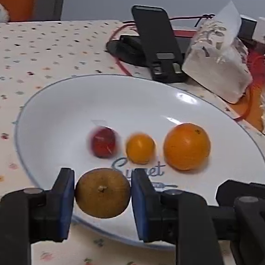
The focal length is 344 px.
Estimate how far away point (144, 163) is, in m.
0.284
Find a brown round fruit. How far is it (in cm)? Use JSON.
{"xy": [103, 193], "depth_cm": 13.8}
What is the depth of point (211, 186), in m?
0.276
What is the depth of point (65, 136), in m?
0.289
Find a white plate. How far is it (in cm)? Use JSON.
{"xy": [52, 110], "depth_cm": 29.1}
